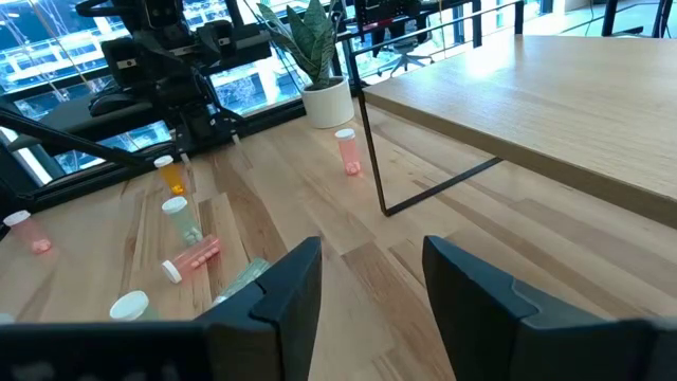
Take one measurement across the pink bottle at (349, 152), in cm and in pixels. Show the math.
Actual size ≈ 6.6 cm
Opposite edges: (343, 129), (356, 174)
Size in the image = √((356 - 343)² + (174 - 129)²) = 47 px
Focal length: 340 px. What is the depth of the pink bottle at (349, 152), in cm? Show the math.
Distance from the camera = focal length × actual size / size in the image = 340 × 6.6 / 47 = 47.7 cm
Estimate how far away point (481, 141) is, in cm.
19.7
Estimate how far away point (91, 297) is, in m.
0.380
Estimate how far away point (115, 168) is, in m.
0.676
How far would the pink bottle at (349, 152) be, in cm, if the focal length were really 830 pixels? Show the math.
Distance from the camera = focal length × actual size / size in the image = 830 × 6.6 / 47 = 116.6 cm
